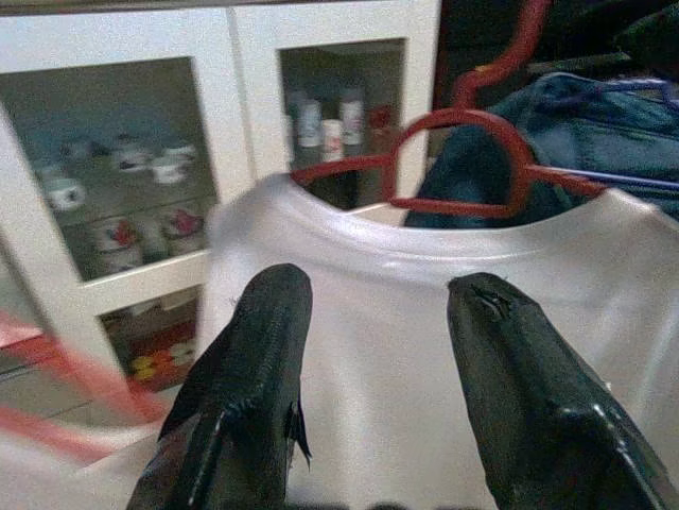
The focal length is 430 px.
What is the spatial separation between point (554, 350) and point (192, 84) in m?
0.669

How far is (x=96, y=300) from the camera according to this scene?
0.709 m

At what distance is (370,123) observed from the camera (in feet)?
2.856

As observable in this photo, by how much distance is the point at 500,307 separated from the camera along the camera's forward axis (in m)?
0.076

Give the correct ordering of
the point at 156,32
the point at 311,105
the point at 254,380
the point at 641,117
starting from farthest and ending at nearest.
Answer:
the point at 311,105, the point at 156,32, the point at 641,117, the point at 254,380

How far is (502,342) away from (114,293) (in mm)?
769

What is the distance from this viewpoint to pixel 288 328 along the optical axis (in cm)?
7.5

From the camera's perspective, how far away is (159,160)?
75.1cm

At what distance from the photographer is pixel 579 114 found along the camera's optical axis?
1.100 feet

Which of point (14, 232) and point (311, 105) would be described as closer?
point (14, 232)

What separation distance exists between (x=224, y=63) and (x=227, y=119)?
0.080m

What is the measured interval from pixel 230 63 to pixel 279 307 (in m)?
0.633

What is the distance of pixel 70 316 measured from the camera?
0.699 metres

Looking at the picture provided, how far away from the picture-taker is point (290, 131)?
0.837m

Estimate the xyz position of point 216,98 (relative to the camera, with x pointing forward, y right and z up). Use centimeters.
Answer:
(63.6, -18.7, 23.0)

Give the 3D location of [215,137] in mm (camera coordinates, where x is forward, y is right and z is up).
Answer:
(664, -196, 180)

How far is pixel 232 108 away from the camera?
0.655 meters

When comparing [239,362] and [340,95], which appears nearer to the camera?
[239,362]

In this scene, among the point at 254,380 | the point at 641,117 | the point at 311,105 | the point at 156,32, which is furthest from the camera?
the point at 311,105

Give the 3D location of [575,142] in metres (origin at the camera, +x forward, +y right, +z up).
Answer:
(0.328, 0.177, 0.085)

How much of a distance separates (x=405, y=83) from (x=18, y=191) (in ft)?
2.074

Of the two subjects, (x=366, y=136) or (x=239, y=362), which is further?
(x=366, y=136)

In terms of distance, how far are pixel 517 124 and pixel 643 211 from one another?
12.5cm
